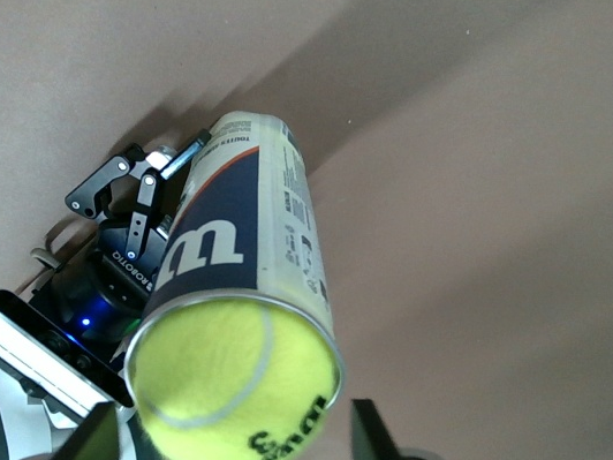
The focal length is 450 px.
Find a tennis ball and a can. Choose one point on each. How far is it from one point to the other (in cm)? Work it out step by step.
Tennis ball: at (232, 377), depth ~ 14.6 cm
Can: at (244, 195), depth ~ 20.0 cm
Difference in the image plane ~ 6.6 cm
Depth difference = 20.0 - 14.6 = 5.4 cm
Distance = sqrt(difference in the image plane**2 + depth difference**2) = sqrt(6.6**2 + 5.4**2) = 8.5 cm
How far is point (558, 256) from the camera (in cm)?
38.7
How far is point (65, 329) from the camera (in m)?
0.326
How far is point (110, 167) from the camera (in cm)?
30.0
